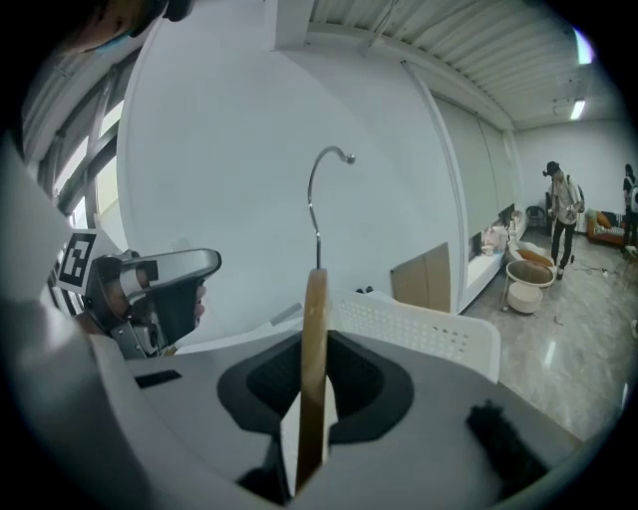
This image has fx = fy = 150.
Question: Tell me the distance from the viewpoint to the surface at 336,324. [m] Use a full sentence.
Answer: The camera sees the surface at 336,324 at a depth of 0.401 m.

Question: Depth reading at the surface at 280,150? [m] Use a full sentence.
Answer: In camera coordinates, the surface at 280,150 has a depth of 0.638 m.

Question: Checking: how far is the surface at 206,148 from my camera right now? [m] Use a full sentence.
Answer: The camera is separated from the surface at 206,148 by 0.548 m.

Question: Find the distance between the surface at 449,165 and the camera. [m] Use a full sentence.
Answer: The surface at 449,165 appears at a camera distance of 0.923 m.

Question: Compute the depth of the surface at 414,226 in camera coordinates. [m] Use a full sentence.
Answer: The surface at 414,226 has a depth from the camera of 0.910 m.

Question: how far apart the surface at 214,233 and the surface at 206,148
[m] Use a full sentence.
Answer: The 3D distance between the surface at 214,233 and the surface at 206,148 comes to 0.439 m.

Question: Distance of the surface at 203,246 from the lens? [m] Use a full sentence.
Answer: The surface at 203,246 sits 0.639 m from the camera.

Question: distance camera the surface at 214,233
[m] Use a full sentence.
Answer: Relative to the camera, the surface at 214,233 sits at a depth of 0.641 m.

